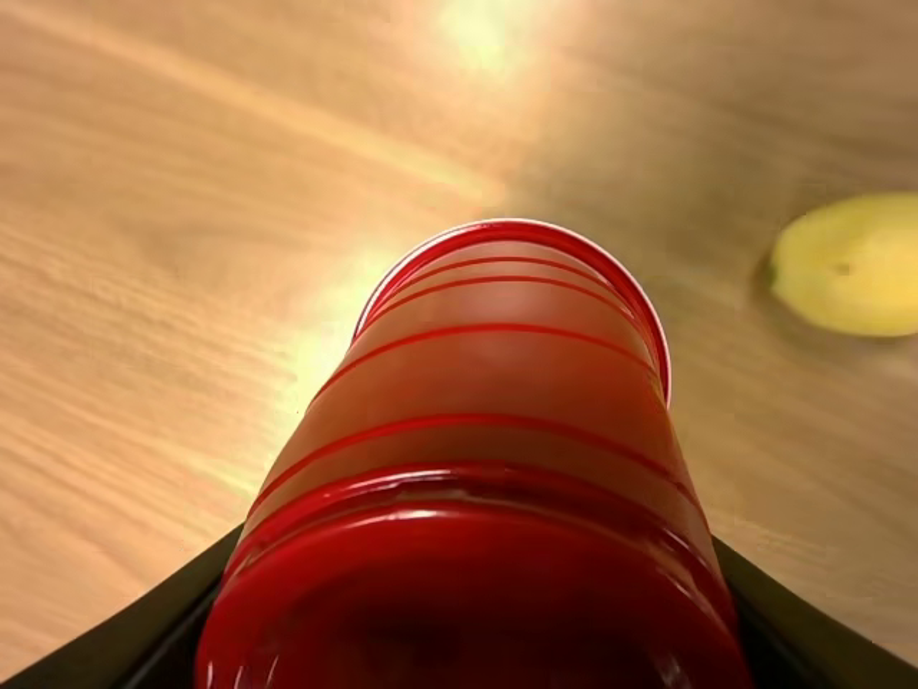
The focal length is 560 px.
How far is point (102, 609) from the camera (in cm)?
27.6
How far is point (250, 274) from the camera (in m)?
0.240
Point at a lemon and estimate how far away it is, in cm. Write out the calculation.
Position in the image: (846, 259)
Endpoints: (844, 201), (844, 332)
Size in pixels = 332 − 201 = 131 px
Actual size ≈ 4.5 cm
Depth = focal length × actual size ÷ size in pixels = 560 × 4.5 ÷ 131 = 19.2 cm
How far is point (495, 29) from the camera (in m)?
0.214
